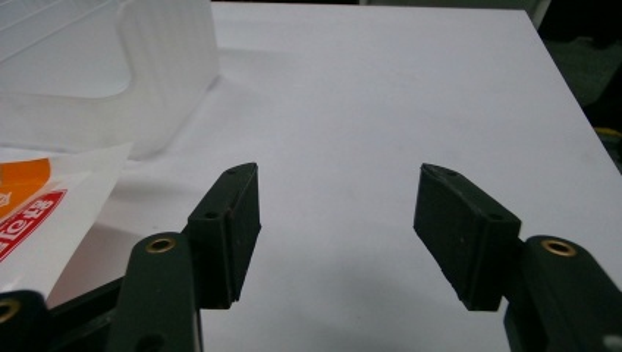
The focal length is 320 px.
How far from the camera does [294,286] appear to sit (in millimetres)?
152

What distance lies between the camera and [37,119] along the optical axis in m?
0.20

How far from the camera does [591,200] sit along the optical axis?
0.18 m

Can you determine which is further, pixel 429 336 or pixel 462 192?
pixel 429 336

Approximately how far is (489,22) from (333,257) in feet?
1.09

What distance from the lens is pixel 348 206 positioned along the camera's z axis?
0.601ft

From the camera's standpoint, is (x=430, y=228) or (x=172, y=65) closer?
(x=430, y=228)

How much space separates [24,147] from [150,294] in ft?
0.82

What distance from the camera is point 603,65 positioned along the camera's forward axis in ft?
4.96

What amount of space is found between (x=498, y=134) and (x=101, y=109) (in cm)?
25.1

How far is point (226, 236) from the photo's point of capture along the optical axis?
0.07 metres

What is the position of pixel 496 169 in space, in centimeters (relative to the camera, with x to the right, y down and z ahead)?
(11.6, -0.4, 19.7)

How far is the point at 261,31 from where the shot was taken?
35.6 cm

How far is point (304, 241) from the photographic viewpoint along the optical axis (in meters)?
0.17

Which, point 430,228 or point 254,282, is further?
point 254,282

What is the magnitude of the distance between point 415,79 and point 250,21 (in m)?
0.22

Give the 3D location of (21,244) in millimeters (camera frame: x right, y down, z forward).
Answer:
(-117, 28, 129)
